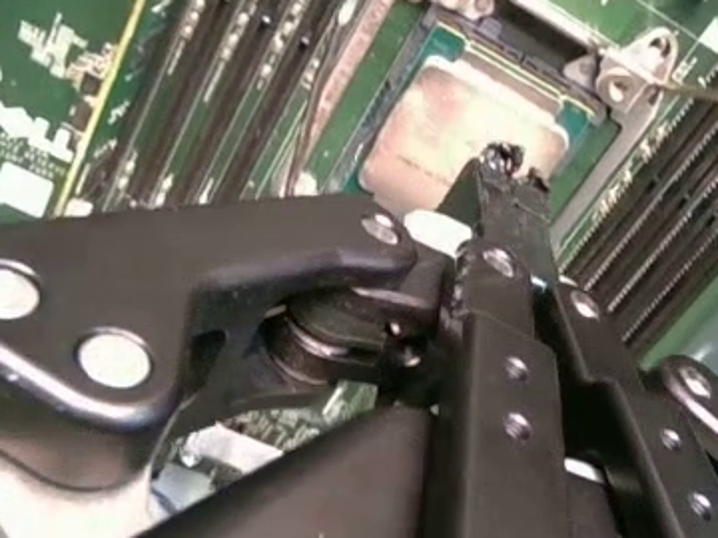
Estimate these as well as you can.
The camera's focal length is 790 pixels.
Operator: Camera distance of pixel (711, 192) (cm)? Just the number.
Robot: 20.2
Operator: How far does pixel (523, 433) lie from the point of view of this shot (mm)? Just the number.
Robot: 83
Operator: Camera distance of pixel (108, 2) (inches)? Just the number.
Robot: 7.5
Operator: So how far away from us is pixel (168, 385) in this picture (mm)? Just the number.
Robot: 72
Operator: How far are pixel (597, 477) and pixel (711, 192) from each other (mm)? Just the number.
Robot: 135
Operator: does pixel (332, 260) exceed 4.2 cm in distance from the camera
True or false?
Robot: True
